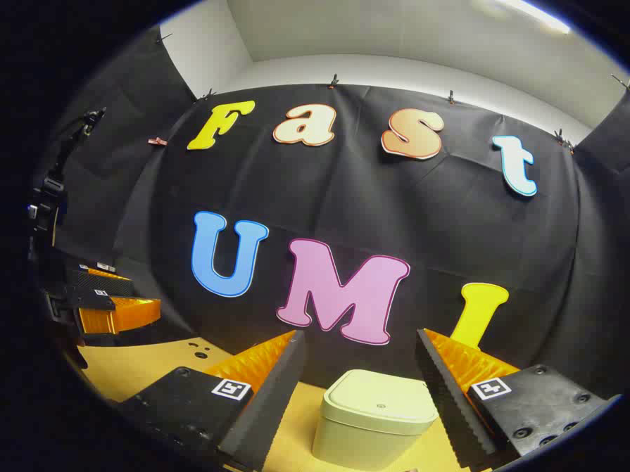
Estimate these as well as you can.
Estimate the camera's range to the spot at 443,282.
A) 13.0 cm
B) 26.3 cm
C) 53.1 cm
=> C)
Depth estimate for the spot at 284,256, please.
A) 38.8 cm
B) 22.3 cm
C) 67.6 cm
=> C)
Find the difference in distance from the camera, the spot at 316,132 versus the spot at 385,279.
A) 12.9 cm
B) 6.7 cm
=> A)
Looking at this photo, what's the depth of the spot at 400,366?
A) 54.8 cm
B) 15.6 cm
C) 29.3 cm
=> A)
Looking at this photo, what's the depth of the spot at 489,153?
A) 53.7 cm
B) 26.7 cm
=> A)
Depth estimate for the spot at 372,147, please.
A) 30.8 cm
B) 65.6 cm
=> B)
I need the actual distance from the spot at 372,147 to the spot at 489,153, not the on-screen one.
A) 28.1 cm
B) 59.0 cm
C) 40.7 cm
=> C)
